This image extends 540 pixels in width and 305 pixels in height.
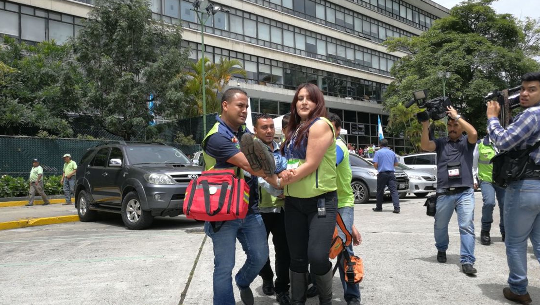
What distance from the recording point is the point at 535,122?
147 inches

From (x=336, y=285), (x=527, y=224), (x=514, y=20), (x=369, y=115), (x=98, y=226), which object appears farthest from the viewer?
(x=369, y=115)

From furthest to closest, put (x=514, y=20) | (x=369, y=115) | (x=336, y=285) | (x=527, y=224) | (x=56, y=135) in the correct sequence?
(x=369, y=115)
(x=514, y=20)
(x=56, y=135)
(x=336, y=285)
(x=527, y=224)

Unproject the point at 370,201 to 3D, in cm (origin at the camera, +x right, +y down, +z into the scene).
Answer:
(326, 159, 1490)

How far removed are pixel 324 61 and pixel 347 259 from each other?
35069 mm

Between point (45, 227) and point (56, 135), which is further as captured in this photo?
point (56, 135)

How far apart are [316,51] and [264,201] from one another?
3478 cm

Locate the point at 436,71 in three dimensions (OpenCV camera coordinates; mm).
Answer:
(11906, -5788, 32997)

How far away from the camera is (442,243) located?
18.2ft

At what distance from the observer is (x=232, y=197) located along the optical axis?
333 centimetres

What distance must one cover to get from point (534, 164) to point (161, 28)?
21.8 meters

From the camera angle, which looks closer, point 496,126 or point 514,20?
point 496,126

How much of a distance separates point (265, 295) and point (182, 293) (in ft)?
2.73

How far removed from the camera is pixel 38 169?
15399 mm

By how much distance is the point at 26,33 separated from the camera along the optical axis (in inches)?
929

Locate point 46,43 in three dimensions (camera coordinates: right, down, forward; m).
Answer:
(-11.08, -5.42, 22.77)

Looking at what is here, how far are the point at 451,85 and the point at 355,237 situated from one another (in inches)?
1240

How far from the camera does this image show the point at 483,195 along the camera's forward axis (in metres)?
6.99

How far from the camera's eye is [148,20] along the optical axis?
22798 mm

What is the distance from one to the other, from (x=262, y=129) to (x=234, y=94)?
785 millimetres

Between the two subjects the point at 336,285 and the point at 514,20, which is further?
the point at 514,20

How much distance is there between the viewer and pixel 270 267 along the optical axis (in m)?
4.50

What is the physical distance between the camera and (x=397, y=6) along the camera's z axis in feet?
153
